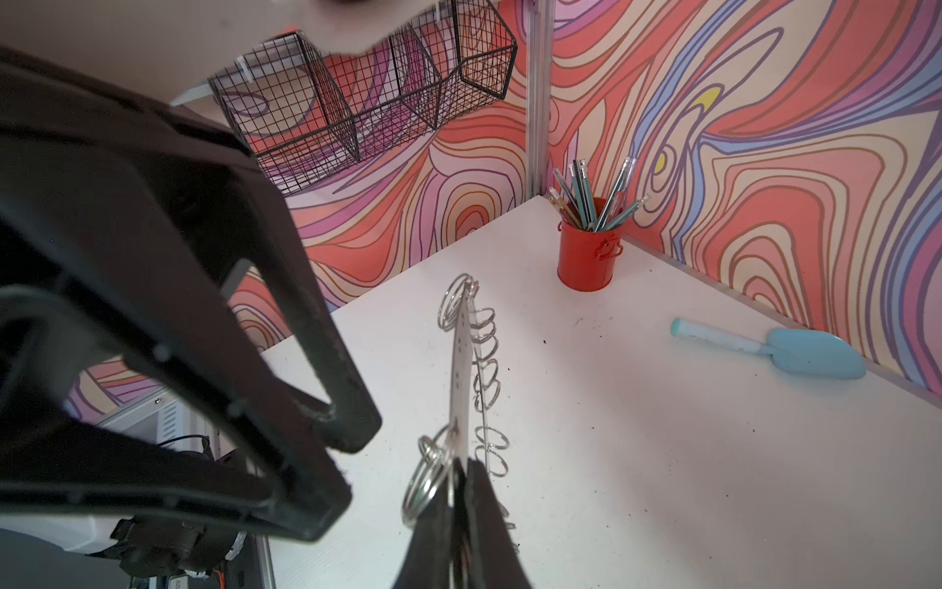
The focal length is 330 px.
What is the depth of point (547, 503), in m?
0.367
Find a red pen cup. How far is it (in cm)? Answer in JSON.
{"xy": [590, 250], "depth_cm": 51.1}
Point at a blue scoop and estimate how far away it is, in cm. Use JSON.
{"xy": [802, 350], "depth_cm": 42.3}
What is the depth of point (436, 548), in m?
0.064
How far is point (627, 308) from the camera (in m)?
0.526
